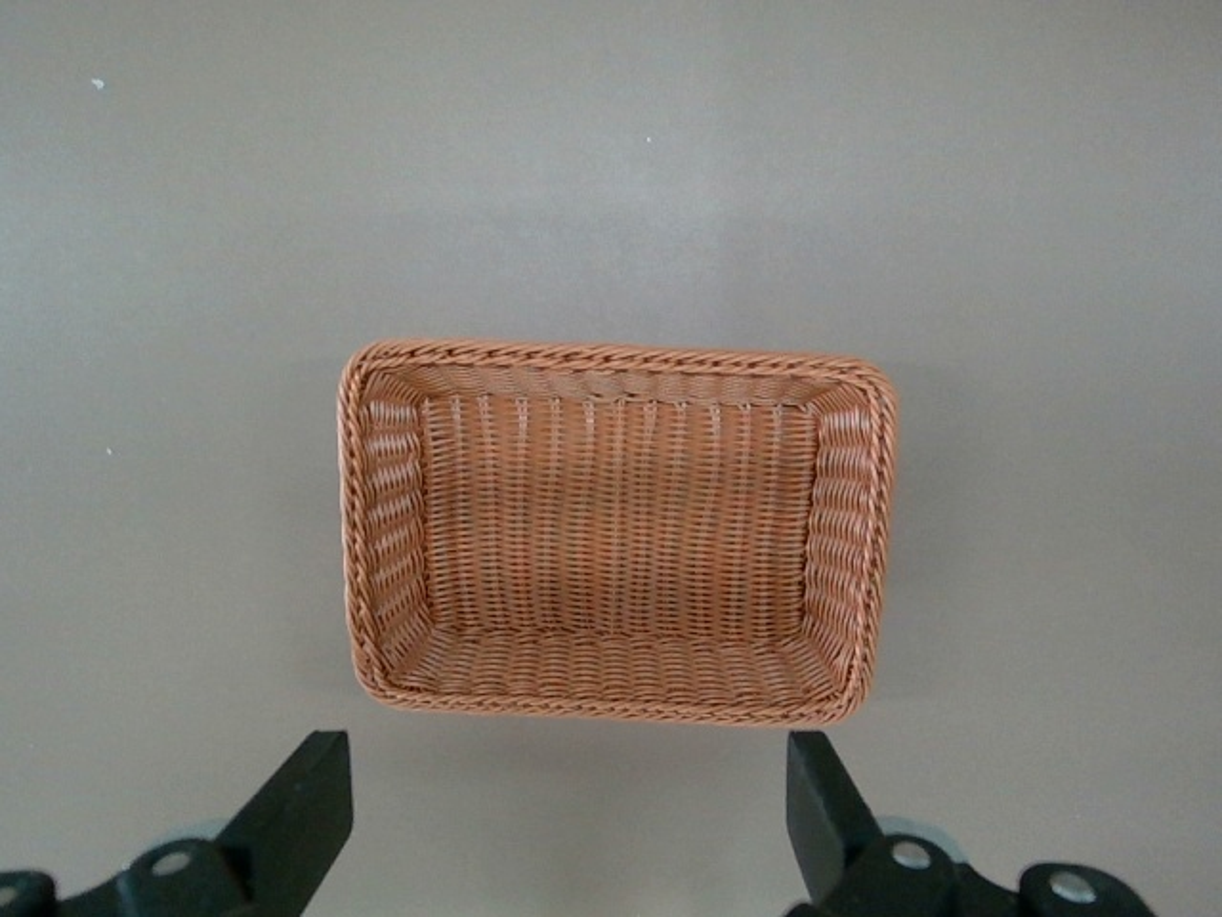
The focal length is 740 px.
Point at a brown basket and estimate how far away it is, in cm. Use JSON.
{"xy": [631, 533], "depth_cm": 52.7}
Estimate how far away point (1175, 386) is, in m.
0.507
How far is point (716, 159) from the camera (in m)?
0.485
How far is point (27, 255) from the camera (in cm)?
50.4
